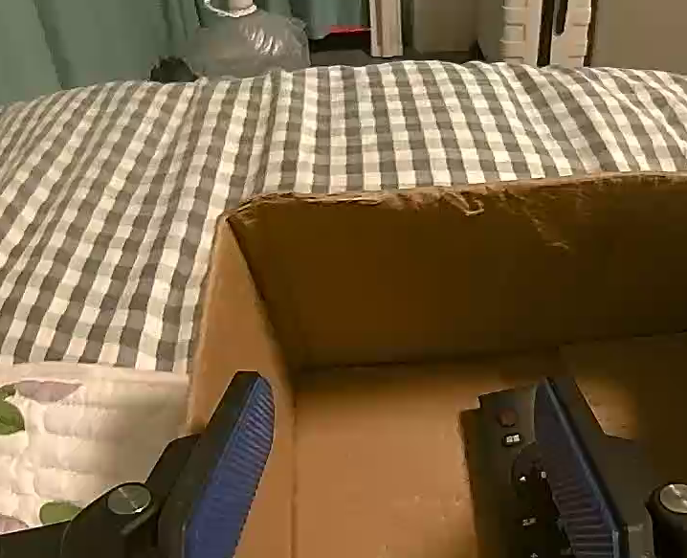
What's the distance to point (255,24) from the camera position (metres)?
I'd say 1.365 m.
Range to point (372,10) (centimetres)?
Estimated at 193.5 cm.
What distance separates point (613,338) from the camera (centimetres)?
Somewhere near 24.3 cm.
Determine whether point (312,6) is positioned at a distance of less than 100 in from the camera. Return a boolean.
true
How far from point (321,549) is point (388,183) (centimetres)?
Around 18.9 cm, point to point.
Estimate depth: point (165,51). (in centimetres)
It's roughly 199.3 cm from the lens.
